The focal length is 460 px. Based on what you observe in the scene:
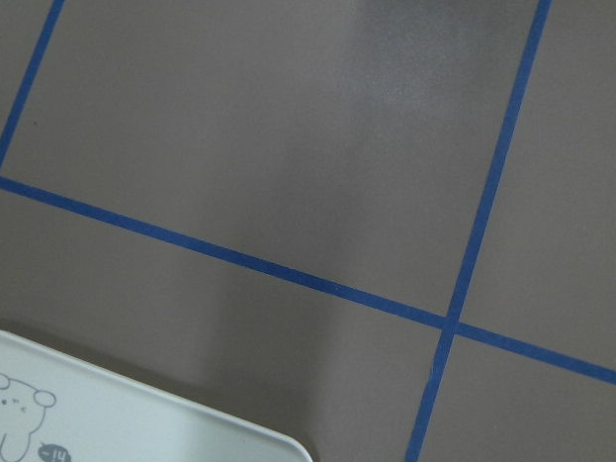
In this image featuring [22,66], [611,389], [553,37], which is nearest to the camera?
[611,389]

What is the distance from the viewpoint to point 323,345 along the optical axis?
0.362m

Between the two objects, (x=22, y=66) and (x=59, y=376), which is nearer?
(x=59, y=376)

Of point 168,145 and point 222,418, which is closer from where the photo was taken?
point 222,418

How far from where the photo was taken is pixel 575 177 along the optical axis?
36.2cm

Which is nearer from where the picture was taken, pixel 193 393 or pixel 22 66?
pixel 193 393

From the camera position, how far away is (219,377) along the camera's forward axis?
36.4 cm

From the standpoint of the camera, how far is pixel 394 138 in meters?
0.373

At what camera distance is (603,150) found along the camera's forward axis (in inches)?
14.26

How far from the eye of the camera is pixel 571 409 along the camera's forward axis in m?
0.348

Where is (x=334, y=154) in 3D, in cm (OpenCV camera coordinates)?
(2.2, -6.3, 37.4)

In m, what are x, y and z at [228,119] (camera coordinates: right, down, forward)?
(-0.066, -0.094, 0.382)

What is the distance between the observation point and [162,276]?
0.374 meters

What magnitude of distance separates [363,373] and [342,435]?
0.050m

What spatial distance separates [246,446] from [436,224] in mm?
229

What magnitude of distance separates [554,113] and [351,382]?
0.270 metres

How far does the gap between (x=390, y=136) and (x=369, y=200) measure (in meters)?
0.056

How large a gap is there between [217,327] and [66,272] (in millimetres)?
134

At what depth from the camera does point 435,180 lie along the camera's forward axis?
368mm

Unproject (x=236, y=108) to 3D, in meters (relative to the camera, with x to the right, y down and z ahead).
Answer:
(-0.060, -0.103, 0.382)

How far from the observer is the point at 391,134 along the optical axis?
0.373 metres

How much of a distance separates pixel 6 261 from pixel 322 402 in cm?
28.6

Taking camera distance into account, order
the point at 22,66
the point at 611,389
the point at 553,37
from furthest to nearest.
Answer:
1. the point at 22,66
2. the point at 553,37
3. the point at 611,389
